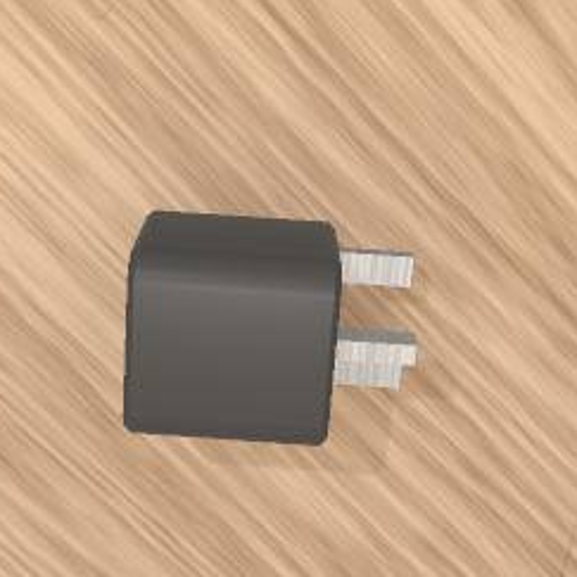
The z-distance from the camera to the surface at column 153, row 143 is 24.5 centimeters.
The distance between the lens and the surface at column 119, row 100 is 24.3 centimeters.
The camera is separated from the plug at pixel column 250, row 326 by 21.5 centimeters.
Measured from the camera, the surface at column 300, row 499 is 26.9 centimeters away.
